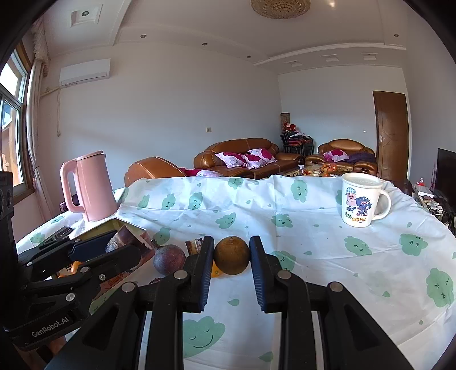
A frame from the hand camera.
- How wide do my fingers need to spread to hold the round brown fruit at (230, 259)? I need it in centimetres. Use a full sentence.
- To fit around the round brown fruit at (230, 259), the fingers should spread 2.5 cm.
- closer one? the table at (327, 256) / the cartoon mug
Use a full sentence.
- Looking at the table and the cartoon mug, what sits nearer the lens is the table.
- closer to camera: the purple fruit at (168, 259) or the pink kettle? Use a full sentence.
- Between the purple fruit at (168, 259) and the pink kettle, the one that comes first in depth is the purple fruit.
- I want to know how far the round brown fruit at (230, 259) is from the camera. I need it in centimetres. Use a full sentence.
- The round brown fruit at (230, 259) sits 10.8 cm from the camera.
